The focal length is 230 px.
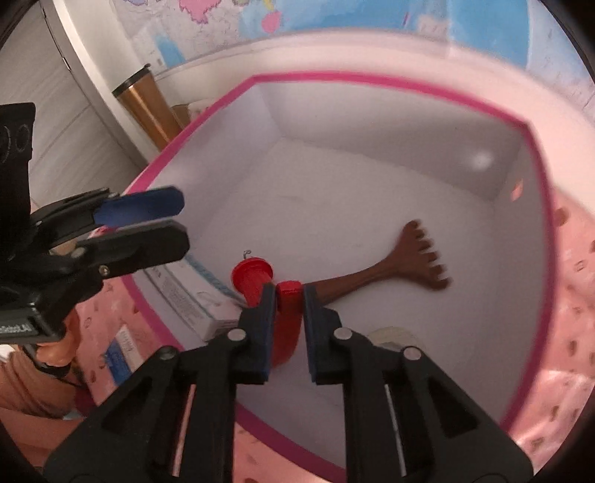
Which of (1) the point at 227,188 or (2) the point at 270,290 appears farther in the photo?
(1) the point at 227,188

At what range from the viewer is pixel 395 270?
162 millimetres

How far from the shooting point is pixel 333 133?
0.235 metres

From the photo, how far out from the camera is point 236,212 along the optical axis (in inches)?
10.08

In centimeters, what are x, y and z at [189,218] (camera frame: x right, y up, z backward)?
(-10.7, 1.7, -23.1)

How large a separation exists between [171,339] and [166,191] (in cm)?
8.6

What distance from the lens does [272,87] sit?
0.219 metres

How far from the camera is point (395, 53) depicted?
147mm

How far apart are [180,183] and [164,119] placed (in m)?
0.254

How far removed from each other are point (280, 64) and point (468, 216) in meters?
0.282

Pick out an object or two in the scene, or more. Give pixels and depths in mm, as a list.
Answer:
- brown toy rake (412,256): 161 mm
- pink-rimmed white box (372,79): 155 mm
- red toy hammer (288,319): 121 mm

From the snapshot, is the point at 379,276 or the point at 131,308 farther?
the point at 131,308

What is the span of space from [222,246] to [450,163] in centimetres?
24.7

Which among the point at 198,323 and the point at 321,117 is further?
the point at 321,117

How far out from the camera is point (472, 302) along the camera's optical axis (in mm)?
131

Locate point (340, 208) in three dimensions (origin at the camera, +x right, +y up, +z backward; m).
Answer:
(0.050, 0.025, -0.218)

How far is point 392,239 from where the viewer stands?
0.608 feet

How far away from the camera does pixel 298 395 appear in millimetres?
143
